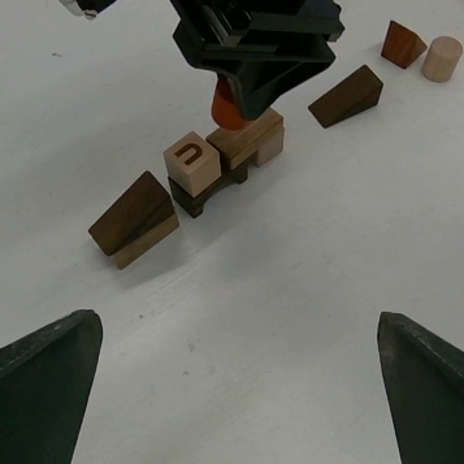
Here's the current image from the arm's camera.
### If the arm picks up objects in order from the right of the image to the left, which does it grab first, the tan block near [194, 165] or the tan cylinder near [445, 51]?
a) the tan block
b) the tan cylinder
b

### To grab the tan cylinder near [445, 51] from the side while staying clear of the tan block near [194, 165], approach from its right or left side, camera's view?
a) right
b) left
a

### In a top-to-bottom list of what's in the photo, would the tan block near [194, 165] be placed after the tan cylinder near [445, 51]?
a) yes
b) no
a

